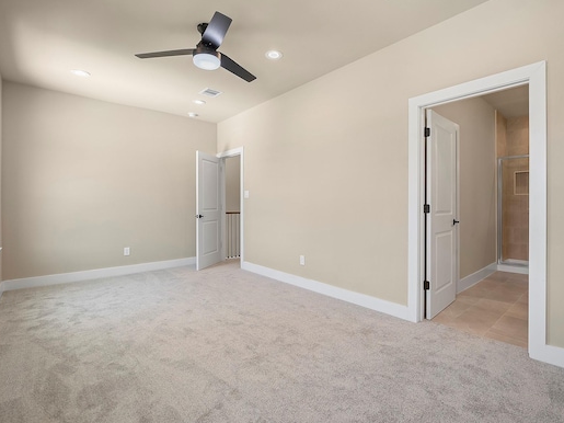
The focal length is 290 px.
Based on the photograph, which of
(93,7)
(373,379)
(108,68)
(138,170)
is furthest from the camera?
(138,170)

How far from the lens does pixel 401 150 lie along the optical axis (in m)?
2.90

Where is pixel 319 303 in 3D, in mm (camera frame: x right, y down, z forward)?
(442, 1059, 3396)

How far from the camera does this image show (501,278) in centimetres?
431

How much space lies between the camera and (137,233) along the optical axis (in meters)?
5.16

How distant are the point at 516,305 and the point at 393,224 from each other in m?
1.76

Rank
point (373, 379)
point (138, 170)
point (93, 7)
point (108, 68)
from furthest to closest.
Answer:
1. point (138, 170)
2. point (108, 68)
3. point (93, 7)
4. point (373, 379)

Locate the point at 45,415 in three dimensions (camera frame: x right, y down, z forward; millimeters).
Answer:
(-1271, 1102, 1652)

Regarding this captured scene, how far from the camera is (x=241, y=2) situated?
2372 mm

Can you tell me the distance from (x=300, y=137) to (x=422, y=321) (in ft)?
8.87

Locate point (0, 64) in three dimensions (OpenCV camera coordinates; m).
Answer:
(-3.26, -1.72, 3.56)

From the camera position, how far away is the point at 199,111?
5240 mm

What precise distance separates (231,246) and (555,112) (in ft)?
18.8

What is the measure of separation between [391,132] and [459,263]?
2.04m

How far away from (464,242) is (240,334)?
127 inches

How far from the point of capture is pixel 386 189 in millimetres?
3035

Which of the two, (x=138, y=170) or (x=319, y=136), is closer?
(x=319, y=136)

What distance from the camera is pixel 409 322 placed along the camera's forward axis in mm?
2785

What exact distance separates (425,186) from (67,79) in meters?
4.62

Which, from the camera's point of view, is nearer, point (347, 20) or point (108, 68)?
point (347, 20)

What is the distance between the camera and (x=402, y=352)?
2238mm

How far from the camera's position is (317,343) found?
2416mm

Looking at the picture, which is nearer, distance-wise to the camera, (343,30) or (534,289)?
(534,289)
